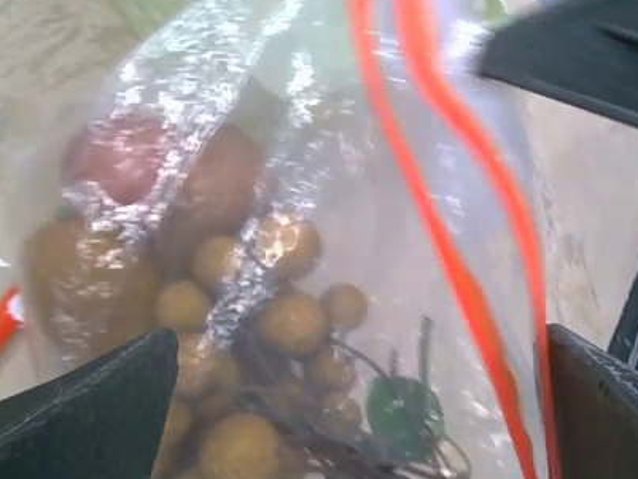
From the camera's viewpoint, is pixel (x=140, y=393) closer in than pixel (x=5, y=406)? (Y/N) N
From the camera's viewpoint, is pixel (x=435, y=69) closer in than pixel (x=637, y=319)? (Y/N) Y
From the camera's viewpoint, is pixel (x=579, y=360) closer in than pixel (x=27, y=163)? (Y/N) Y
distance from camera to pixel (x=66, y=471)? 10.1 centimetres
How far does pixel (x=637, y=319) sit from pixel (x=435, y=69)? 37.1 centimetres
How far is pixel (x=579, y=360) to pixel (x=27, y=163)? 26.9 centimetres
